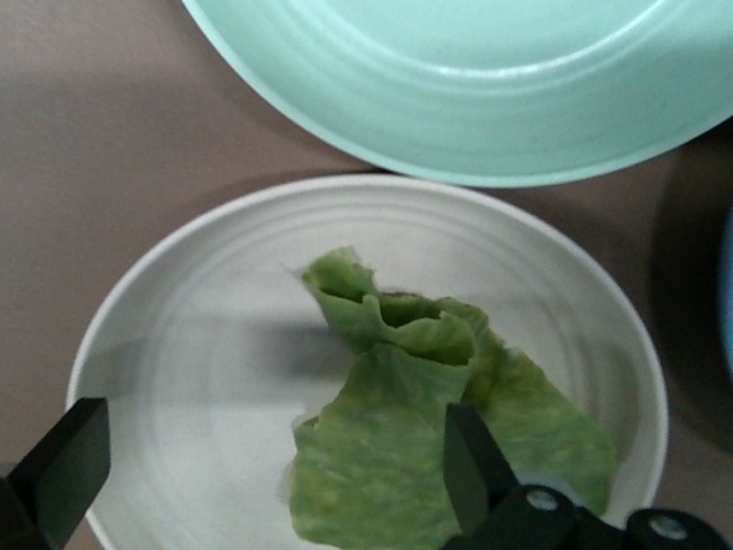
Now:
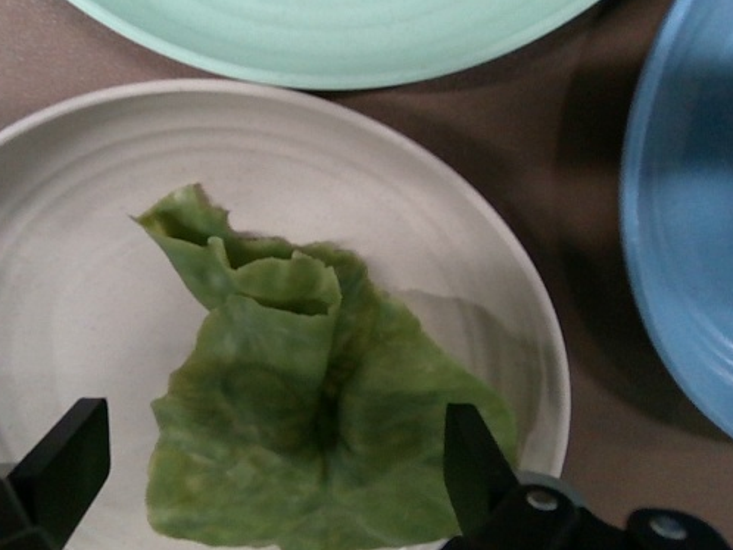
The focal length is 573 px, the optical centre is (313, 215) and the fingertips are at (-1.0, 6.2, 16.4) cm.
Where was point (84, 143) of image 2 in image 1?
[260, 216]
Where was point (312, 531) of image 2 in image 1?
[430, 539]
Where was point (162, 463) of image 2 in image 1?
[302, 479]
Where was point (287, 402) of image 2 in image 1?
[424, 433]
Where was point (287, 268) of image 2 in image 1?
[437, 326]
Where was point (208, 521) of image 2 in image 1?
[346, 529]
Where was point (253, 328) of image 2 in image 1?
[397, 372]
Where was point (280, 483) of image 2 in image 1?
[410, 499]
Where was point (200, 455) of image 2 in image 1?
[336, 473]
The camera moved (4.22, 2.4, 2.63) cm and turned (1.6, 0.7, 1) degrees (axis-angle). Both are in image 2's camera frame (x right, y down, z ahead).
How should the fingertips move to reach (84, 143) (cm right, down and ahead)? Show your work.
Same point in image 1: (260, 216)
Lens distortion: small
With the camera's turn undone = (260, 216) rotated by (-1.6, -0.7, -1) degrees = (253, 233)
Shift in x = 253 - 84 = 169 px
Pixels from centre = 253 - 313 = -60 px
Depth = (focal length * move right - pixels from centre * move ahead) / shift = (573 * 4.22 - (-60) * 2.63) / 169 = (2418.06 - (-157.8)) / 169 = 2575.86 / 169 = 15.2 cm
Right of the camera = (x - centre x) * depth / focal length = (84 - 313) * 15.2 / 573 = -6.1 cm
Down from the camera = (y - centre y) * depth / focal length = (143 - 215) * 15.2 / 573 = -1.9 cm
From the fingertips = (right, down, depth) - fingertips = (-6.1, -1.9, 15.2) - (-1.0, 6.2, 16.4) = (-5.1, -8.1, -1.2) cm
Between the fingers? no
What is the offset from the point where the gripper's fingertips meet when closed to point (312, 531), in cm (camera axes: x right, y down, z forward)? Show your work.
Same point in image 1: (430, 539)
Lens distortion: small
With the camera's turn undone = (430, 539) rotated by (-1.6, -0.7, -1) degrees = (430, 558)
Shift in x = 430 - 312 = 118 px
Pixels from centre = 430 - 313 = 117 px
Depth = (focal length * move right - pixels from centre * move ahead) / shift = (573 * 4.22 - 117 * 2.63) / 118 = (2418.06 - 307.71) / 118 = 2110.35 / 118 = 17.9 cm
Right of the camera = (x - centre x) * depth / focal length = (312 - 313) * 17.9 / 573 = 0.0 cm
Down from the camera = (y - centre y) * depth / focal length = (531 - 215) * 17.9 / 573 = 9.9 cm
From the fingertips = (right, down, depth) - fingertips = (0.0, 9.9, 17.9) - (-1.0, 6.2, 16.4) = (1.0, 3.7, 1.5) cm
Between the fingers? no
